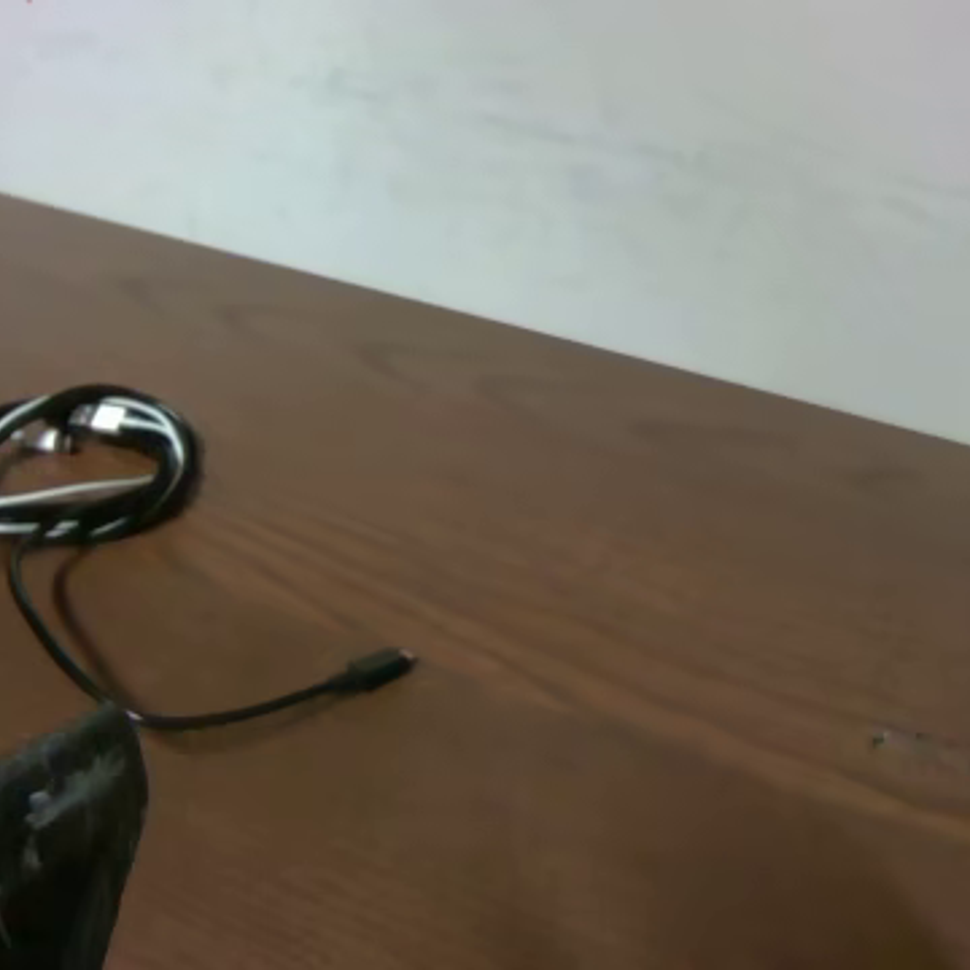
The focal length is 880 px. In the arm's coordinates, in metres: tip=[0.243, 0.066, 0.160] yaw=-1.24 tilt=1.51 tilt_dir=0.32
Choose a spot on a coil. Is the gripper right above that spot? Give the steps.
Coil: pixel (74, 462)
Going straight down, the gripper lands: below the image
Gap right in the image ≈ -0.231 m
Gap up in the image ≈ 0.317 m
Image right, in the arm's axes = (cos(yaw), sin(yaw)) = (cos(-1.24), sin(-1.24)) = (0.325, -0.946)
Image up, in the arm's axes = (-sin(yaw), cos(yaw)) = (0.946, 0.325)
Move = gap right × image right + gap up × image up = -0.231 × (0.325, -0.946) + 0.317 × (0.946, 0.325) = (0.225, 0.322) m
New position = tip + move = (0.243, 0.066) + (0.225, 0.322) = (0.468, 0.388) m
Distance to move = √(0.225² + 0.322²) = 0.393 m
Lined up (within 0.02 m)? 0.393 ≥ 0.02, so no
